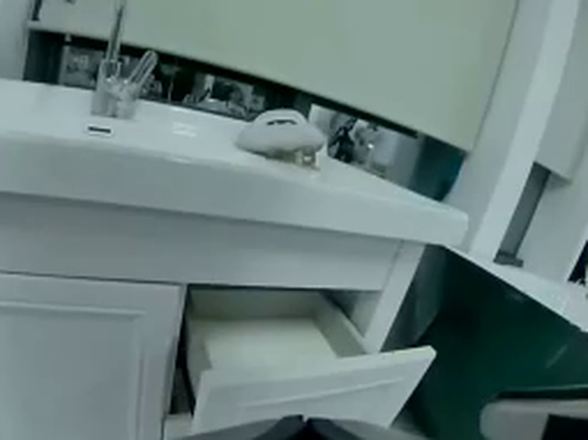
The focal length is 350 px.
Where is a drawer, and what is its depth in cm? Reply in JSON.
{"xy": [264, 353], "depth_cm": 48.5}
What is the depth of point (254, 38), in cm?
88.6
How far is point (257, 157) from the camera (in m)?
0.660
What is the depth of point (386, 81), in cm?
109.6
